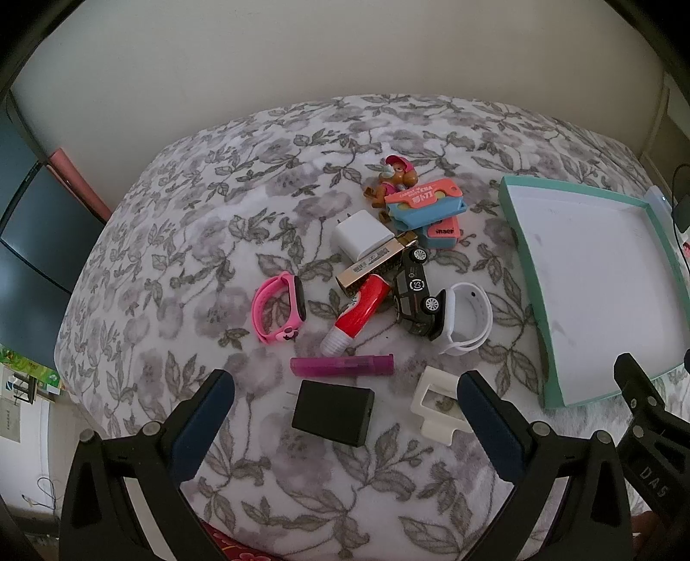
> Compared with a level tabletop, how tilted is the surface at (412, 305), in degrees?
12
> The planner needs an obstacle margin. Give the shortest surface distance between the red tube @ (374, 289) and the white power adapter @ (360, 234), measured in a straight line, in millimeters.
21
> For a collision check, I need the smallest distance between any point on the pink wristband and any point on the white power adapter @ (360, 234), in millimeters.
47
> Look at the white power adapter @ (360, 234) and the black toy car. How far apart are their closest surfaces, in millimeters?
25
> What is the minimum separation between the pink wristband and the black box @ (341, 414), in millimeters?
45
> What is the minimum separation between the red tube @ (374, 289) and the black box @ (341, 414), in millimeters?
25
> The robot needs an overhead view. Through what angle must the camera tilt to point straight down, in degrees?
31
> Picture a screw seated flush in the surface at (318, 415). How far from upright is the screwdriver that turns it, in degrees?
5
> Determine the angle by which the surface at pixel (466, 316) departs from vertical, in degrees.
88
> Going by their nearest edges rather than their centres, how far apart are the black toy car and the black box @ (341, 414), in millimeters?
51
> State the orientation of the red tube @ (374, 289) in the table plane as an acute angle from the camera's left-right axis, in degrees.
52
